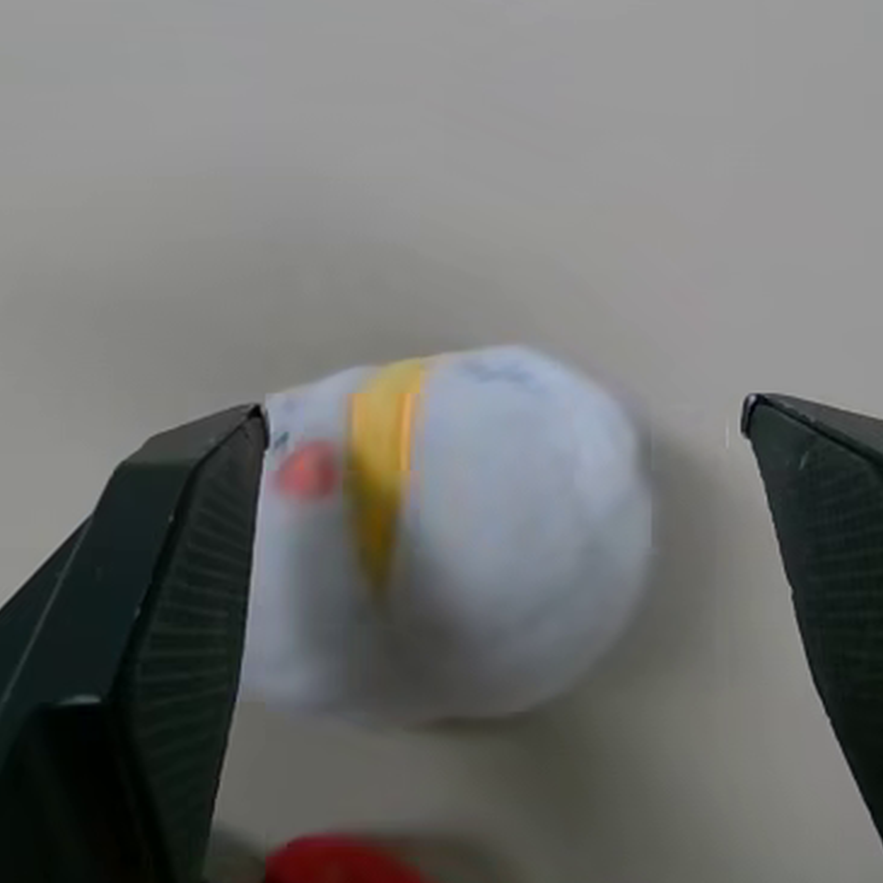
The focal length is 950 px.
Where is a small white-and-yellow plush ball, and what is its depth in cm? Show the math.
Pixel: (454, 536)
Endpoints: (447, 355), (447, 717)
Size in pixels = 717 − 355 = 362 px
Actual size ≈ 4.8 cm
Distance from the camera = focal length × actual size / size in pixels = 950 × 4.8 / 362 = 12.6 cm
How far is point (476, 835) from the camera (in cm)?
12.8
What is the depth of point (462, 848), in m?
0.128
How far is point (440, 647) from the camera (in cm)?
11.8
